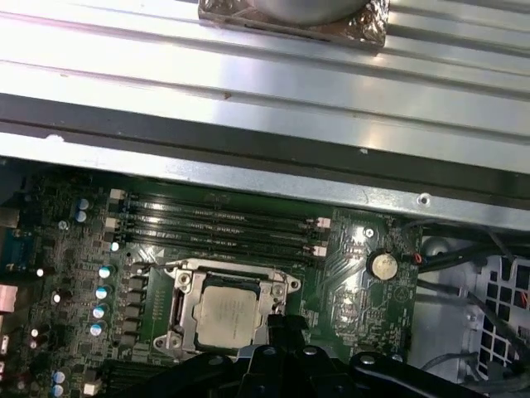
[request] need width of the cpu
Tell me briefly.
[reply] Approximately 4.6 cm.
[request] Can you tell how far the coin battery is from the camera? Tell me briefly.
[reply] Around 25.3 cm.
